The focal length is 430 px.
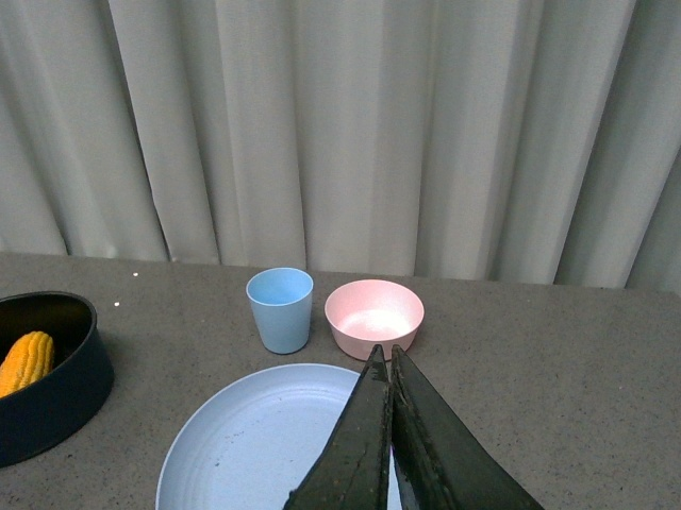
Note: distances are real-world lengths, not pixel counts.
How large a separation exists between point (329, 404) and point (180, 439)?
0.466 feet

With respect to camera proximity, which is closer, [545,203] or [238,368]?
[238,368]

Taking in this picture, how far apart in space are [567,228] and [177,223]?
573 millimetres

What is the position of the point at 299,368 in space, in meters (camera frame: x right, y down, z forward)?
(-0.043, 0.113, 0.443)

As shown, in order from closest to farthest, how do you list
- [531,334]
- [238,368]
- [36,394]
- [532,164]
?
[36,394], [238,368], [531,334], [532,164]

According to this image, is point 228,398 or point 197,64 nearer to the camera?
point 228,398

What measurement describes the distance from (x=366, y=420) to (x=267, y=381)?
0.384 m

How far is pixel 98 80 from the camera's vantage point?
54.8 centimetres

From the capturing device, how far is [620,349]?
51.0 cm

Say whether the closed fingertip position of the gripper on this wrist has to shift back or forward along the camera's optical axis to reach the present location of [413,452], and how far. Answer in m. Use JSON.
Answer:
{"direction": "back", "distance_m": 0.027}

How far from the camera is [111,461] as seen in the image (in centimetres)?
38.8

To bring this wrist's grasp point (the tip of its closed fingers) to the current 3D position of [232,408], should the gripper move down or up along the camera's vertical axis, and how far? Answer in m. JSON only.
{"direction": "down", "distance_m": 0.124}

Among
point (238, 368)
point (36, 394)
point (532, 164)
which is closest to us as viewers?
point (36, 394)

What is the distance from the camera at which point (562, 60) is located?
51.2 cm

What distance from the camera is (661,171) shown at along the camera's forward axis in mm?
538

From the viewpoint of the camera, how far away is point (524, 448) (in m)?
0.394

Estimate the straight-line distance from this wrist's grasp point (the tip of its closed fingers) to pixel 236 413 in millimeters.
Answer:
358

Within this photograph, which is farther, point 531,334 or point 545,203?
point 545,203

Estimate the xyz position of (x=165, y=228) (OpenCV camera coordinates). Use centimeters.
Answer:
(-27.1, -4.8, 65.2)

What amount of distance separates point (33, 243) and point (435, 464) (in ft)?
2.762

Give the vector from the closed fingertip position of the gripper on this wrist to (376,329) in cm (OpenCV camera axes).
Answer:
(3.7, 6.7, 44.2)

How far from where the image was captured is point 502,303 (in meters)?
0.593

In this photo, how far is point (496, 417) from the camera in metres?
0.426

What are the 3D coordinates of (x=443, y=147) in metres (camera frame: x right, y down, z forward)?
(0.140, -0.155, 0.581)

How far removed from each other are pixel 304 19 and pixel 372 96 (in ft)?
0.393

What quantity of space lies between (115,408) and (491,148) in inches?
21.10

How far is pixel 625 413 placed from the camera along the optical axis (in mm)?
428
